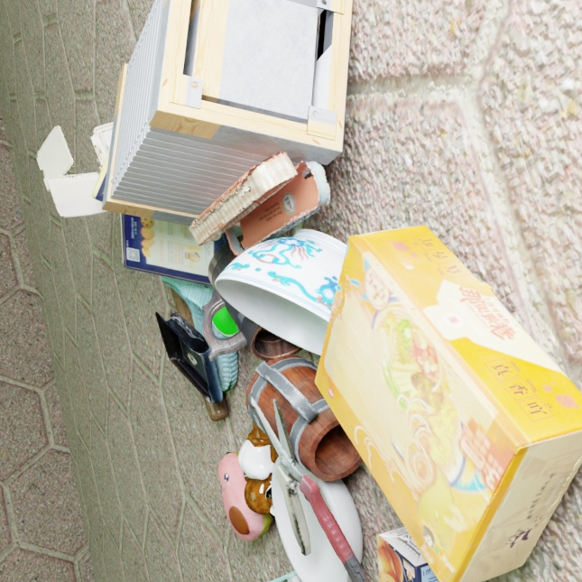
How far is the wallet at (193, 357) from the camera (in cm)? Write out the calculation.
Edges: (176, 313), (212, 402)
True span ≈ 12.0 cm
Span in the image = √((212 - 176)² + (402 - 313)²) = 96 px
Focal length ≈ 830 px
Distance from the camera = focal length × true span / span in the image = 830 × 12.0 / 96 = 103.8 cm
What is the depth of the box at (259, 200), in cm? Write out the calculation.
Edges: (195, 241), (322, 165)
True span ≈ 12.4 cm
Span in the image = √((322 - 195)² + (241 - 165)²) = 148 px
Distance from the camera = focal length × true span / span in the image = 830 × 12.4 / 148 = 69.5 cm
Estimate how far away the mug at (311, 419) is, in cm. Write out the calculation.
Edges: (276, 360), (335, 481)
True span ≈ 12.3 cm
Span in the image = √((335 - 276)² + (481 - 360)²) = 135 px
Distance from the camera = focal length × true span / span in the image = 830 × 12.3 / 135 = 75.6 cm
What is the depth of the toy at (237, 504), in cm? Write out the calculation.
Edges: (219, 461), (260, 536)
True span ≈ 10.6 cm
Span in the image = √((260 - 219)² + (536 - 461)²) = 85 px
Distance from the camera = focal length × true span / span in the image = 830 × 10.6 / 85 = 103.5 cm
